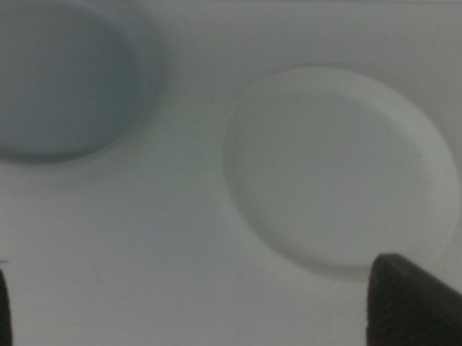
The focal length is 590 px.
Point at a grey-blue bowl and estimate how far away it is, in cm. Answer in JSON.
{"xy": [31, 66], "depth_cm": 48.5}
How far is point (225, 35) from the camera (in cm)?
52.5
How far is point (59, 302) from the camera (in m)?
0.391
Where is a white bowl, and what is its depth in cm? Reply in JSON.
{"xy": [341, 167], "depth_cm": 46.7}
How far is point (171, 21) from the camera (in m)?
0.527
